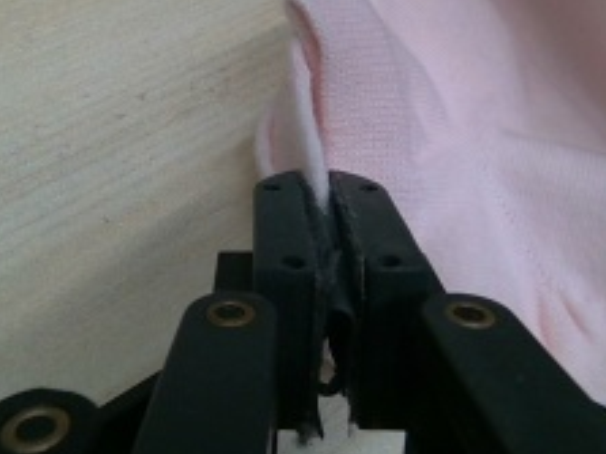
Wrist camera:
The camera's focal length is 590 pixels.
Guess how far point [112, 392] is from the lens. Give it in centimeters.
10.4 cm
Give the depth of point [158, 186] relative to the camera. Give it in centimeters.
11.9 cm
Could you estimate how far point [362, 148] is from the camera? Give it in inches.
4.2 in
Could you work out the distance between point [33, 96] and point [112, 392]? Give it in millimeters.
61 mm
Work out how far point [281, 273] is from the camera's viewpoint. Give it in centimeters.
7.6 cm
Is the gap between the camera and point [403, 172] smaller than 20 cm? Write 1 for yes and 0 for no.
1
